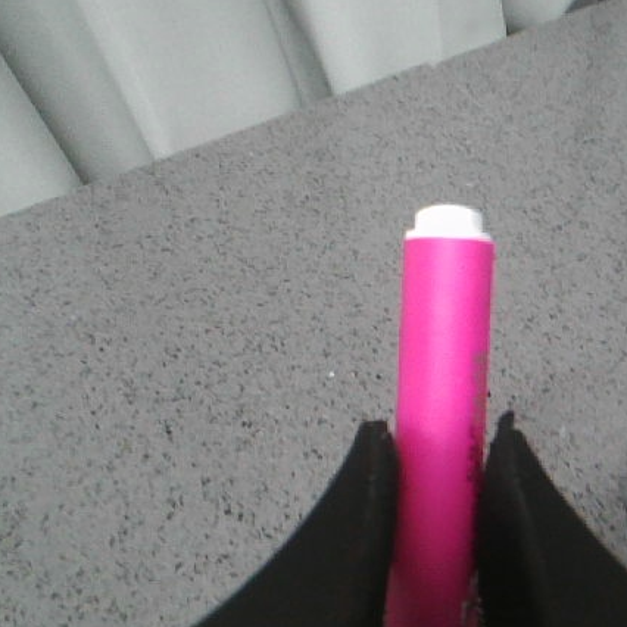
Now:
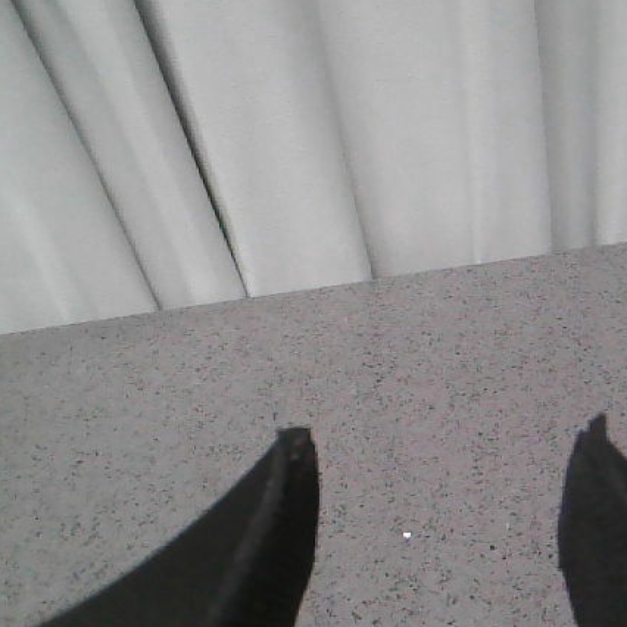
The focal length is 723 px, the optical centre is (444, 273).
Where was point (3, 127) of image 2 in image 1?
out of view
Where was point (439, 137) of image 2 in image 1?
out of view
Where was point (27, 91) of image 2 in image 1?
out of view
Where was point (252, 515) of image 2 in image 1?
on the gripper
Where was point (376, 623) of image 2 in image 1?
out of view
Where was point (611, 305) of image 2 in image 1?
[154, 257]
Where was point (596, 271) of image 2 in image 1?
[137, 204]
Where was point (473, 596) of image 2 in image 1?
out of view
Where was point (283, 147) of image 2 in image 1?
out of view
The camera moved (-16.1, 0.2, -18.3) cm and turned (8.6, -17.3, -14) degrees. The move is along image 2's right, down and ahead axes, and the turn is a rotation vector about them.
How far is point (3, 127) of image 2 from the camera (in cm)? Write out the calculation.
In image 1: out of view, so can't triangulate
Depth by eye ≈ 50.8 cm
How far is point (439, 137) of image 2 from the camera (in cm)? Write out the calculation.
In image 1: out of view, so can't triangulate
Depth by eye ≈ 57.6 cm
